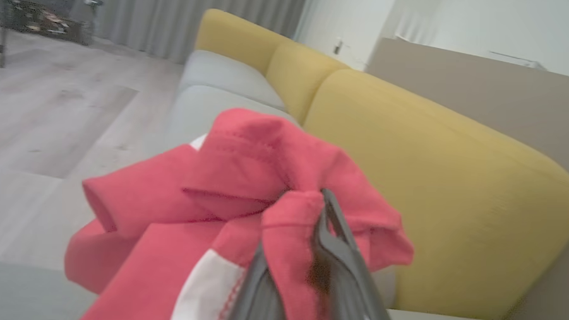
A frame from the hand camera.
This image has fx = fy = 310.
Seen from the camera, the point at (314, 10) lies at a depth of 297.7 cm.
Depth comparison of the point at (359, 14) and the point at (551, 214): the farther is the point at (359, 14).
Of the point at (345, 0) and the point at (540, 74), the one in front from the camera's view is the point at (540, 74).
